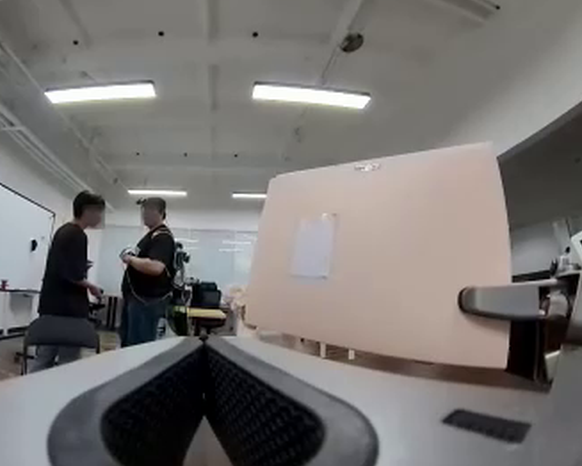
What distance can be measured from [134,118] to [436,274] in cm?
482.1

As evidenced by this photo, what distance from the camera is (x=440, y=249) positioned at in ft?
0.997

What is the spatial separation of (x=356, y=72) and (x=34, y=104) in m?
4.770

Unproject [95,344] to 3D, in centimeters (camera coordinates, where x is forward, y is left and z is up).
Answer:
(131.9, 114.2, -73.7)

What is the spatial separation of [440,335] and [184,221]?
6.264m

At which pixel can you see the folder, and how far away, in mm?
[388, 251], 331 mm

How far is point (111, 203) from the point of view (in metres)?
5.402

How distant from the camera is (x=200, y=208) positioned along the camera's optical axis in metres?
6.093

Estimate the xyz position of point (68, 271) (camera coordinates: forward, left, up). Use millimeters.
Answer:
(1354, 1405, -297)

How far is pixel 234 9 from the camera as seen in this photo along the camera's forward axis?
2227 millimetres

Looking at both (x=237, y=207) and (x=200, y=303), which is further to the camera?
(x=237, y=207)

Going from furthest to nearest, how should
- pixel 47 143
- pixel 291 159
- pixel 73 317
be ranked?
pixel 291 159 > pixel 47 143 > pixel 73 317

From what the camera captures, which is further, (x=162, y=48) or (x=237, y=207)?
(x=237, y=207)

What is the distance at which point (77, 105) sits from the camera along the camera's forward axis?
310.5cm

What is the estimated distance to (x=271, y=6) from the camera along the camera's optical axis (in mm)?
2265

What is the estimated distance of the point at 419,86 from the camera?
12.084ft

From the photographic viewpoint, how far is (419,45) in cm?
291.7

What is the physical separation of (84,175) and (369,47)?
5543mm
